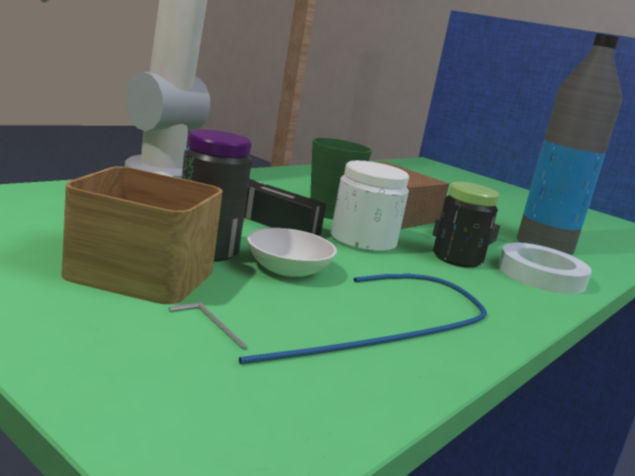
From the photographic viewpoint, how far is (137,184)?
637 mm

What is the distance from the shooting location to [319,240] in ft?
2.310

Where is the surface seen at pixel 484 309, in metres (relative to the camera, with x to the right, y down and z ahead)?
(0.174, 0.074, 0.649)

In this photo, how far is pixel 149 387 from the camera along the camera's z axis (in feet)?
1.421

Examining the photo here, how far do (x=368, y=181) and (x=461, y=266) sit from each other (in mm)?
161

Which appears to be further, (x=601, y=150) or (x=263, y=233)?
(x=601, y=150)

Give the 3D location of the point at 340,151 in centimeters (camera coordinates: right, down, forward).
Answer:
(3.1, -11.6, 84.2)

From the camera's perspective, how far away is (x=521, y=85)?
1333mm

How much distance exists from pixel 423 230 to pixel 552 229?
0.613 feet

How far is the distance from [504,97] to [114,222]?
1048 millimetres

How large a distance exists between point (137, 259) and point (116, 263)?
20 millimetres

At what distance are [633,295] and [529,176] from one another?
53.3cm

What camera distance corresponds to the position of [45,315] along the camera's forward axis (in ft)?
1.649

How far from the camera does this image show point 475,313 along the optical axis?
25.61 inches

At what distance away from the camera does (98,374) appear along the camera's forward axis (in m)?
0.439

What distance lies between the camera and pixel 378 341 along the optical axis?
544mm

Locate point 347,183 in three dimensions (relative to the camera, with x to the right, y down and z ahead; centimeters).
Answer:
(3.6, -6.6, 76.3)

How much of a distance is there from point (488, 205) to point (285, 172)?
448 mm

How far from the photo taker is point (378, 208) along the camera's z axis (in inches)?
29.62
